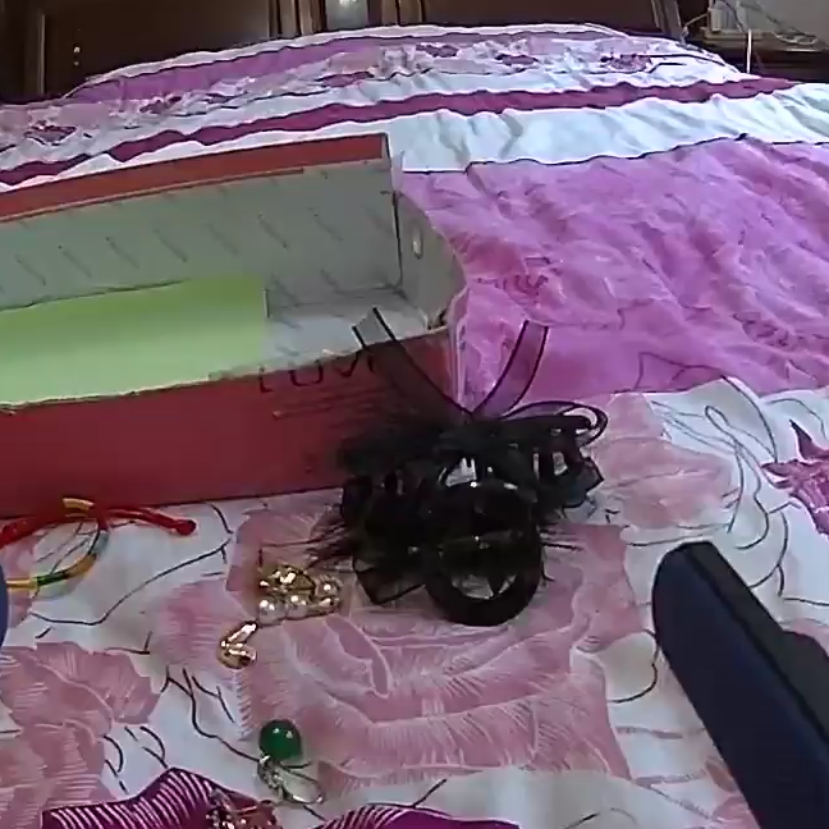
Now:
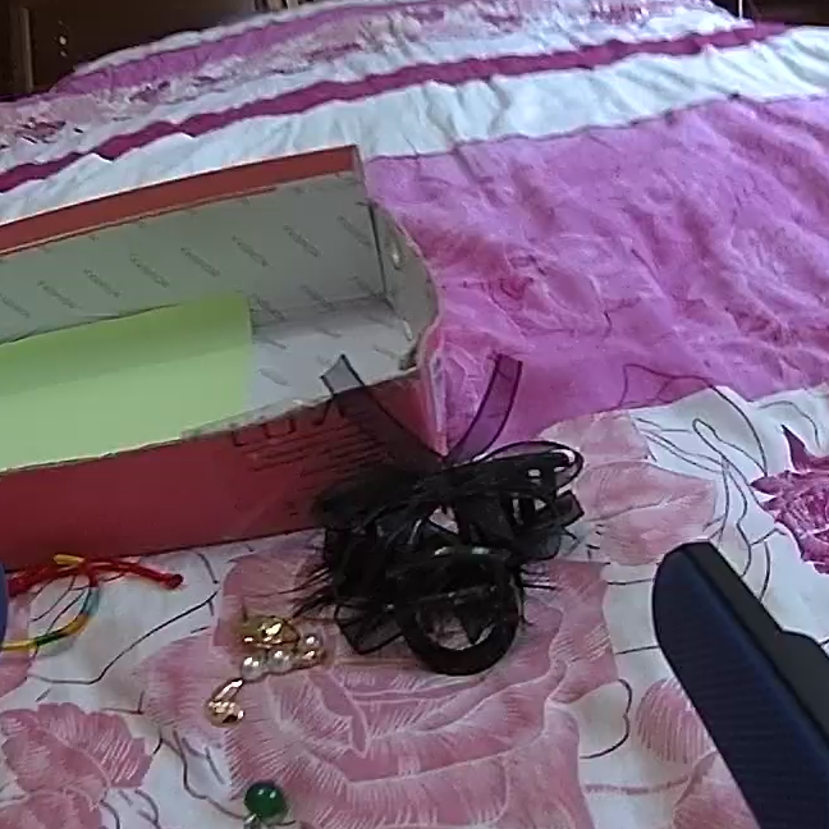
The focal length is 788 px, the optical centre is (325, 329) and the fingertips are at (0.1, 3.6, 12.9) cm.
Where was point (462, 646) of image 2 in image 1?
[485, 596]
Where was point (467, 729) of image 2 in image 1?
[492, 674]
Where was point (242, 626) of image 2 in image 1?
[257, 571]
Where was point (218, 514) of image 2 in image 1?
[236, 465]
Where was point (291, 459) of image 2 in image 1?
[315, 410]
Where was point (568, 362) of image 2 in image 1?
[584, 349]
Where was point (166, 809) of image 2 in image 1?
[174, 746]
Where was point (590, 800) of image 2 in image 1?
[622, 741]
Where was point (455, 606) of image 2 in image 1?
[480, 552]
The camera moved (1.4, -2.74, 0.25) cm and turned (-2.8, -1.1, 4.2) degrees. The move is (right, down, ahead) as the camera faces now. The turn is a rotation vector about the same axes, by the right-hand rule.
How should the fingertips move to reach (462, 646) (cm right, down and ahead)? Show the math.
Same point in image 1: (485, 596)
Lens distortion: too large to triangulate
Depth ≈ 20.0 cm
Right of the camera ≈ 3.7 cm
Down from the camera ≈ 8.7 cm
From the fingertips = (right, down, depth) - fingertips = (3.7, 8.7, 20.0) - (0.1, 3.6, 12.9) = (3.6, 5.1, 7.1) cm
Between the fingers? no
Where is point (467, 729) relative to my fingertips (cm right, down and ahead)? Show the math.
Same point in image 1: (492, 674)
Lens distortion: too large to triangulate
Depth ≈ 17.3 cm
Right of the camera ≈ 3.5 cm
Down from the camera ≈ 9.8 cm
From the fingertips = (right, down, depth) - fingertips = (3.5, 9.8, 17.3) - (0.1, 3.6, 12.9) = (3.4, 6.2, 4.4) cm
Between the fingers? no
